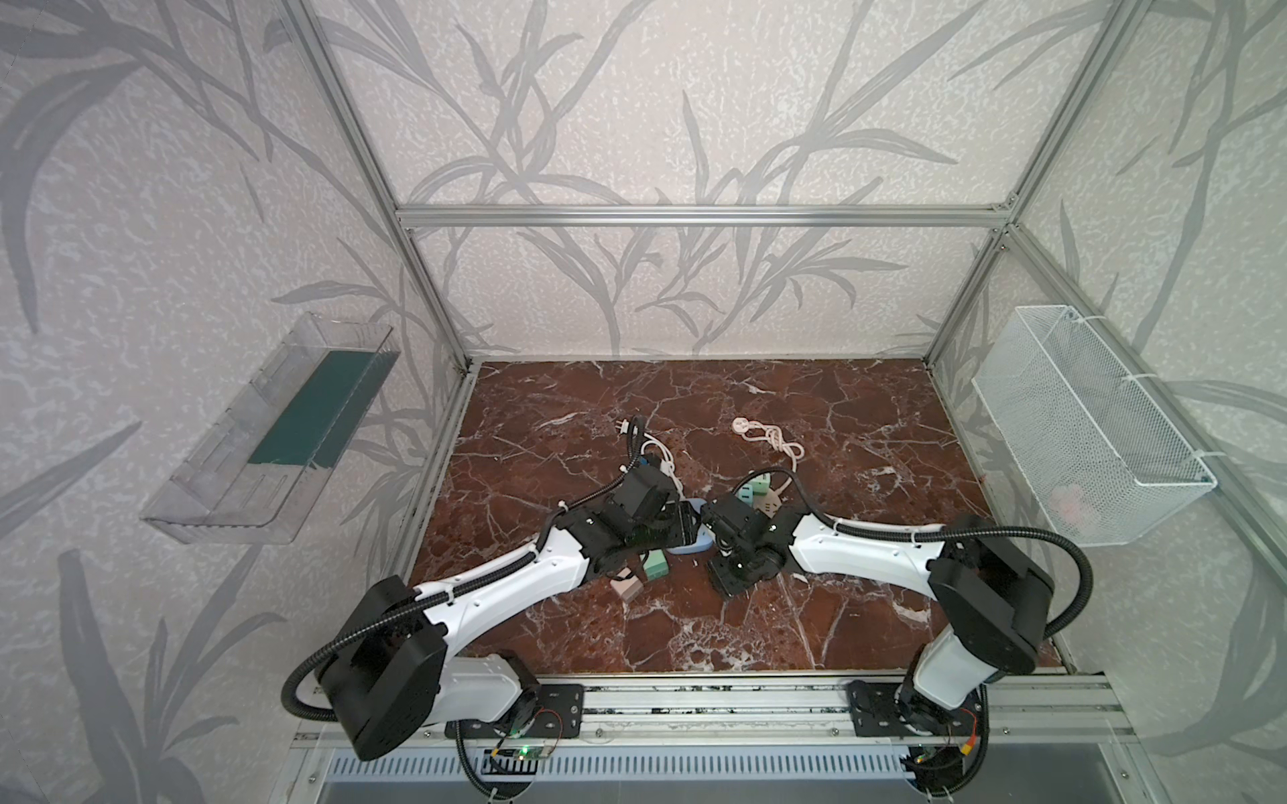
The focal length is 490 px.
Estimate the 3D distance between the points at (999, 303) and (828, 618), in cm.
74.6
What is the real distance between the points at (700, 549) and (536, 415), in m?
0.490
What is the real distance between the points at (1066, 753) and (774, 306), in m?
0.934
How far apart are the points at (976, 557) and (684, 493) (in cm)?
55.3
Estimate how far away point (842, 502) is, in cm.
99.1
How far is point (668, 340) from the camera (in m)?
1.246
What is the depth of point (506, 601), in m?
0.493
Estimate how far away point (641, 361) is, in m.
1.246
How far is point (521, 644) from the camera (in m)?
0.820
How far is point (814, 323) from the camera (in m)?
1.214
